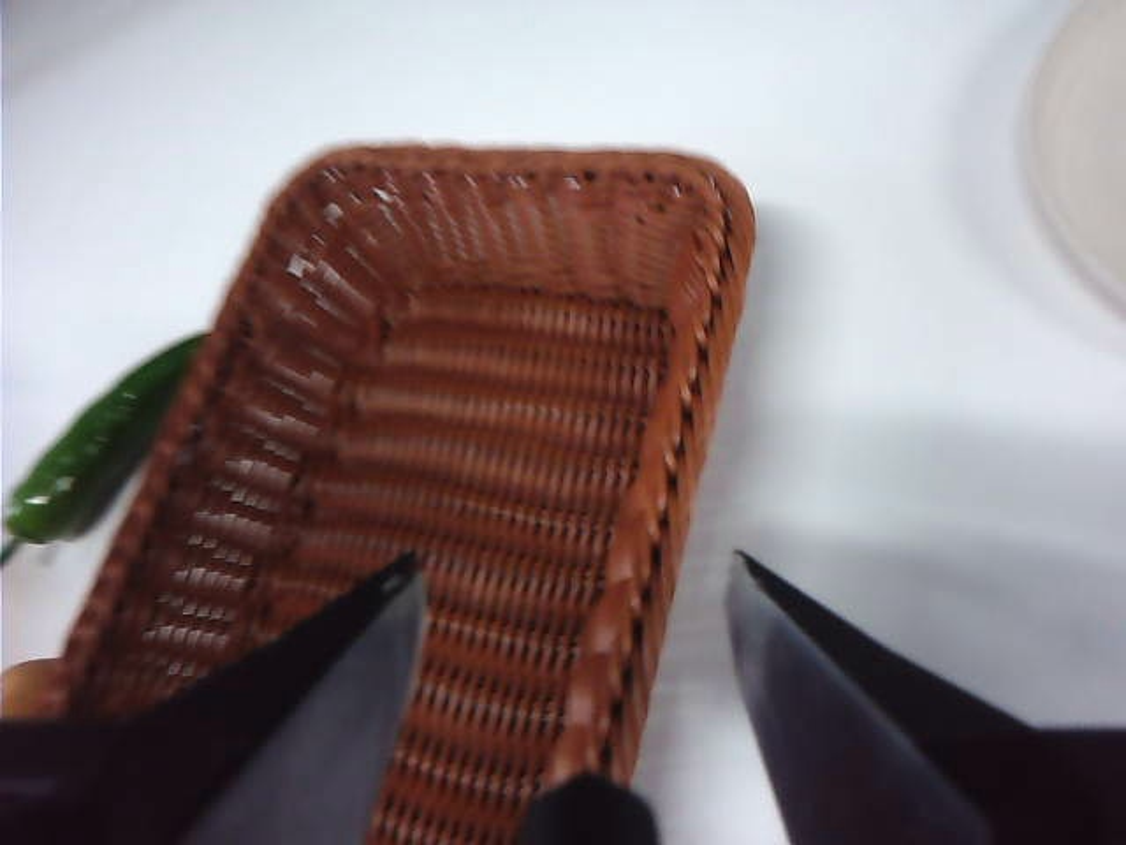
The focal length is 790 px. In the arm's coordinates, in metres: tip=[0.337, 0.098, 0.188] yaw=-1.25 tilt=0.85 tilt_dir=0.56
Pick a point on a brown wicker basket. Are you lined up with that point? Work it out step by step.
Brown wicker basket: at (460, 365)
Where the gripper would land, going straight down: (701, 718)
Offset right in the picture ≈ -0.090 m
Offset up in the picture ≈ 0.138 m
Picture right, in the arm's axes = (cos(yaw), sin(yaw)) = (cos(-1.25), sin(-1.25)) = (0.315, -0.949)
Picture up, in the arm's axes = (-sin(yaw), cos(yaw)) = (0.949, 0.315)
Move = offset right × picture right + offset up × picture up = -0.090 × (0.315, -0.949) + 0.138 × (0.949, 0.315) = (0.103, 0.129) m
Target = tip + move = (0.337, 0.098) + (0.103, 0.129) = (0.440, 0.227) m
Length of the move = √(0.103² + 0.129²) = 0.165 m
Lined up (within 0.02 m)? 0.165 ≥ 0.02, so no
